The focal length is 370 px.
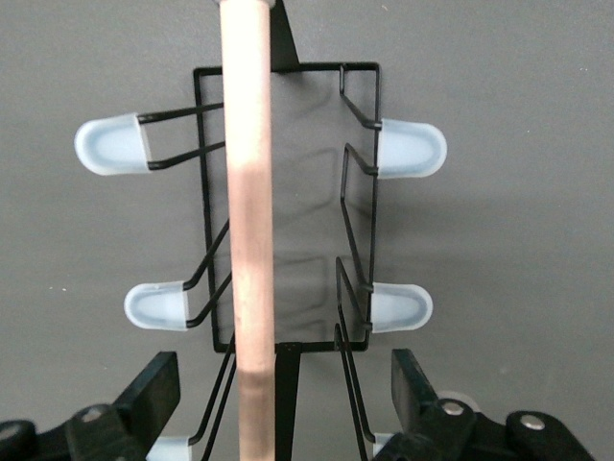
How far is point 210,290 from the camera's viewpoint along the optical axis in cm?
31.1

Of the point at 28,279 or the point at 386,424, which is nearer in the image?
the point at 28,279

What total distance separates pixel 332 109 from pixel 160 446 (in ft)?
0.76

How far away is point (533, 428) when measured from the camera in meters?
0.09

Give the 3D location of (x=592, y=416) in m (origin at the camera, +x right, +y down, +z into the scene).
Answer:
(0.261, 0.168, 0.342)

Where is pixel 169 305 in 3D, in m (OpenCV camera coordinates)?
(-0.055, 0.028, 0.145)

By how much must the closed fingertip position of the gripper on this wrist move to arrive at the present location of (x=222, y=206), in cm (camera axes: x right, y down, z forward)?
(-5.9, -8.4, 12.8)

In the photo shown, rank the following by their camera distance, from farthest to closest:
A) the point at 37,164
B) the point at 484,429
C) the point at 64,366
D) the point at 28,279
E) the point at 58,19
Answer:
the point at 64,366, the point at 28,279, the point at 37,164, the point at 58,19, the point at 484,429

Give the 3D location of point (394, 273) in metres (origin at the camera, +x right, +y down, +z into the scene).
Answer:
(0.070, 0.032, 0.306)

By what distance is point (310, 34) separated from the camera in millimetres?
259

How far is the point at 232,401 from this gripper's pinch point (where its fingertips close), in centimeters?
21.0

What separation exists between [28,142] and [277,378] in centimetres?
26.6

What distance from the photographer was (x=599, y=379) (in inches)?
13.06

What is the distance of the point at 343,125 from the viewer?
0.28 metres

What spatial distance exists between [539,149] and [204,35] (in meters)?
0.26

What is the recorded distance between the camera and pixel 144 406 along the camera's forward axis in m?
0.12

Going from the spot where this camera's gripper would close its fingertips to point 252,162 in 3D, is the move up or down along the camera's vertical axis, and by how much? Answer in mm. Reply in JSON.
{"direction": "up", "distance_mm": 83}

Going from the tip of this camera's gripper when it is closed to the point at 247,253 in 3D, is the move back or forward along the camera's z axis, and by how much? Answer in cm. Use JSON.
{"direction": "back", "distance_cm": 4.8}

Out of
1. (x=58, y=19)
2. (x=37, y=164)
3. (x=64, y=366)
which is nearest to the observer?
(x=58, y=19)

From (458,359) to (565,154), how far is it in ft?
0.62

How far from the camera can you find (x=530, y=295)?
12.21 inches

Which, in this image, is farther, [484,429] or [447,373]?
[447,373]

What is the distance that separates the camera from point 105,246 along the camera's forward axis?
0.30 metres

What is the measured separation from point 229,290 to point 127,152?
19.8 centimetres

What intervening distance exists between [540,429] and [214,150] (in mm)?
254

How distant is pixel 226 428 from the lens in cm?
35.0

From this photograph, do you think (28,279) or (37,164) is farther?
(28,279)
